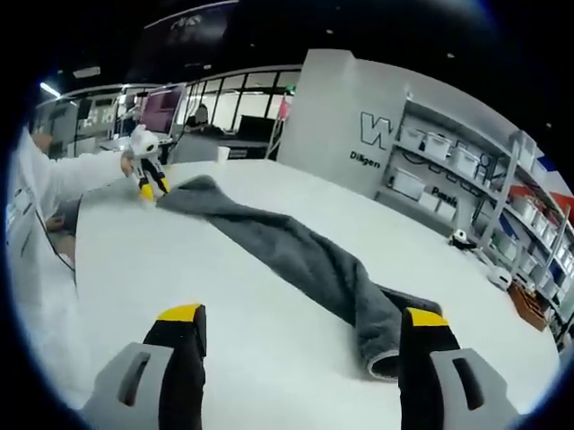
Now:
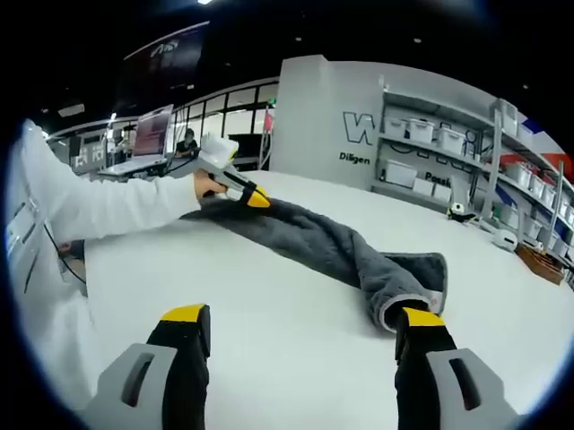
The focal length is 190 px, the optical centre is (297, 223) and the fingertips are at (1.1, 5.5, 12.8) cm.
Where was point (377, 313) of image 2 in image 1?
[366, 363]
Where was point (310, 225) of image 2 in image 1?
[314, 245]
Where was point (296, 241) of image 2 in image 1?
[297, 264]
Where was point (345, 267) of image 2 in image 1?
[343, 301]
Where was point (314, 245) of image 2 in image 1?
[314, 270]
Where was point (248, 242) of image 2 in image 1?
[246, 253]
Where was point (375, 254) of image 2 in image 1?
[375, 294]
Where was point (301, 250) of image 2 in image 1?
[301, 274]
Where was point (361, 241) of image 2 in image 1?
[365, 277]
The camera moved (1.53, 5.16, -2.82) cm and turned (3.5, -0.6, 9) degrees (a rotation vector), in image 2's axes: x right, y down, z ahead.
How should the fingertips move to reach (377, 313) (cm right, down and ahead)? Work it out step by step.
Match in image 1: (366, 363)
Lens distortion: too large to triangulate
Depth ≈ 18.7 cm
Right of the camera ≈ 9.1 cm
Down from the camera ≈ 10.4 cm
Offset = (right, down, depth) - fingertips = (9.1, 10.4, 18.7) - (1.1, 5.5, 12.8) = (8.0, 4.9, 5.9) cm
If I closed now, would that point be between the fingertips? no
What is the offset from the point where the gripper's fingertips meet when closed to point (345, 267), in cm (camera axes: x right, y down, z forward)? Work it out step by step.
Match in image 1: (343, 301)
Lens distortion: too large to triangulate
Depth ≈ 29.1 cm
Right of the camera ≈ 7.6 cm
Down from the camera ≈ 7.0 cm
Offset = (right, down, depth) - fingertips = (7.6, 7.0, 29.1) - (1.1, 5.5, 12.8) = (6.5, 1.5, 16.3) cm
If I closed now, would that point be between the fingertips? no
